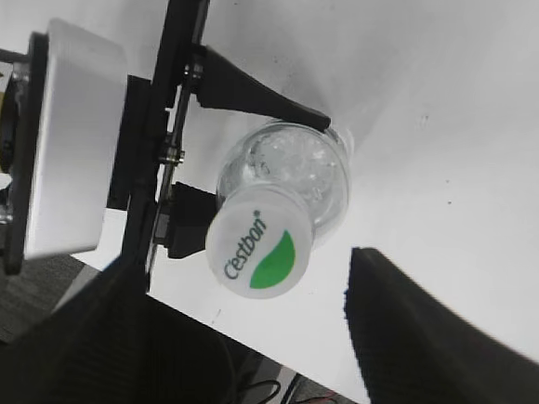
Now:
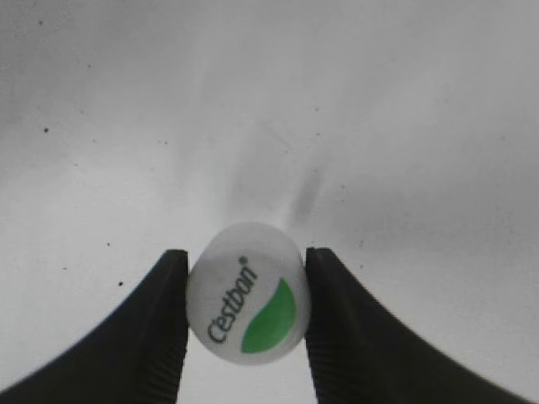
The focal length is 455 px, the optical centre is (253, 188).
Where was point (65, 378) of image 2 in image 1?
on the gripper
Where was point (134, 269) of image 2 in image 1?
[466, 197]
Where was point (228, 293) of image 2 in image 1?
moved
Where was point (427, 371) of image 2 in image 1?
on the gripper
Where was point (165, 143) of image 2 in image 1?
[504, 131]
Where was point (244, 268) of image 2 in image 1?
moved
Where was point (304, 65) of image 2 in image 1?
out of view
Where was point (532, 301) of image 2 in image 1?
out of view
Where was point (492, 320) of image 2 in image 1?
out of view
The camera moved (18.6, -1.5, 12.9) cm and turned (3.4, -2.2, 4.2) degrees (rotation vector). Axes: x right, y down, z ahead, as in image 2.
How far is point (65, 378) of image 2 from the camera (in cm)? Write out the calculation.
In image 1: it moves with the camera, so can't triangulate
Estimated depth ≈ 6.7 cm
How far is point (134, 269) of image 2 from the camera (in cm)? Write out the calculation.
In image 1: (466, 197)
Lens distortion: small
Corrected for the turn = (466, 197) rotated by (-3.4, 2.2, -4.2) degrees = (489, 208)
Disparity in x = 489 - 134 = 355 px
Pixels from centre = 489 - 253 = 236 px
Depth = (focal length · move right - pixels from centre · move ahead) / disparity = (455 · 18.6 - 236 · 12.9) / 355 = (8463 - 3044.4) / 355 = 5418.6 / 355 = 15.3 cm
